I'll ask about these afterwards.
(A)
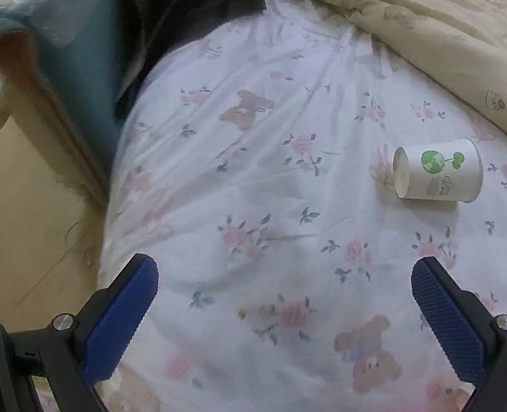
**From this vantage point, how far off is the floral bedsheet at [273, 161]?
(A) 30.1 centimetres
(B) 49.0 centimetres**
A

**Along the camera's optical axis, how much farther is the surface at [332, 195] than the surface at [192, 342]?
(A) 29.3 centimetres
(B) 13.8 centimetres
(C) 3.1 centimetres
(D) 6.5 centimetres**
D

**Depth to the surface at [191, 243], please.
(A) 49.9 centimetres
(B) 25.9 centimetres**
B

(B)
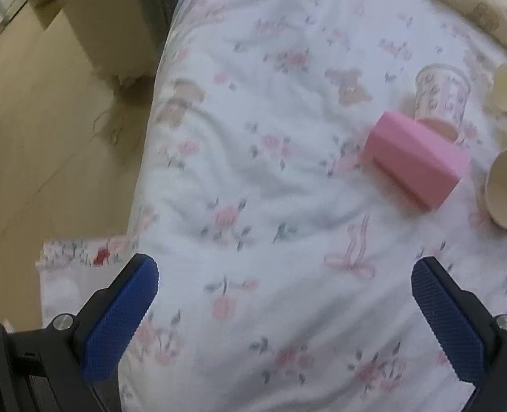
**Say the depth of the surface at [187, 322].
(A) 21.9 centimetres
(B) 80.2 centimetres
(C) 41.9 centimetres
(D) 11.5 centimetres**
A

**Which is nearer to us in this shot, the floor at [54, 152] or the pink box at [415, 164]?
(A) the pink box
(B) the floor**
A

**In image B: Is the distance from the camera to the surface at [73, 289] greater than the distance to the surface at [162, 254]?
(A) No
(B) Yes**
B

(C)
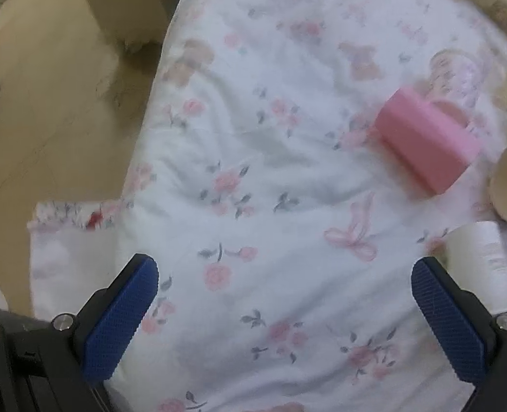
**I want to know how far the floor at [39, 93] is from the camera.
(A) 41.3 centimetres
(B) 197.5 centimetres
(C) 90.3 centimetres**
C

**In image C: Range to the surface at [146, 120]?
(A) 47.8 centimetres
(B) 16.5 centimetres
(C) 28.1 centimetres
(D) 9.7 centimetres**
C

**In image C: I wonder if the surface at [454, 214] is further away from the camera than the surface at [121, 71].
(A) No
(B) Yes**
A

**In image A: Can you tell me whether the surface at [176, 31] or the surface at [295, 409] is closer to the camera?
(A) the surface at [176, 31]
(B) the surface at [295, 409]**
B

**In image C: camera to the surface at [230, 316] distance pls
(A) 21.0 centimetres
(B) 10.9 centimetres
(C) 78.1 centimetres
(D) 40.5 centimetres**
A

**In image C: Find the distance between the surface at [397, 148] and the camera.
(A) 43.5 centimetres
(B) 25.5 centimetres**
B

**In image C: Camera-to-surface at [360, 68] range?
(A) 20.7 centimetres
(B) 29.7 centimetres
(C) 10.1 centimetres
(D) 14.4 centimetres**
B

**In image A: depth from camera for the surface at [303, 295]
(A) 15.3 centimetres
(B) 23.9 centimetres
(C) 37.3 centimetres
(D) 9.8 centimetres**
B

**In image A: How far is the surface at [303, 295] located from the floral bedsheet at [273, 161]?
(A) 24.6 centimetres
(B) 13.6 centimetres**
B

